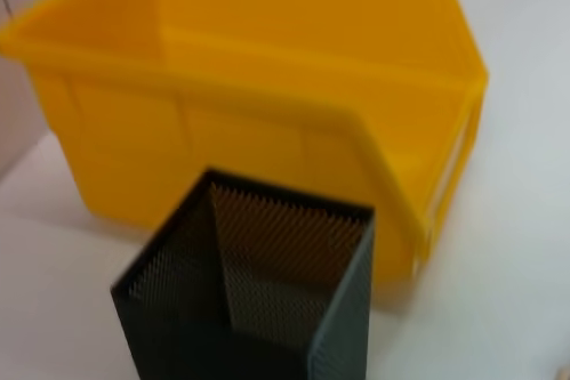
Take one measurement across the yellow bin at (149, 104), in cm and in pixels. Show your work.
Actual size ≈ 23.4 cm
Edge pixels: (58, 135), (474, 135)
Apparent size = 474 - 58 = 416 px
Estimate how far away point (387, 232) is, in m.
0.33
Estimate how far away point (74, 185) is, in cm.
45.2
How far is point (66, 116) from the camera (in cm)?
36.3
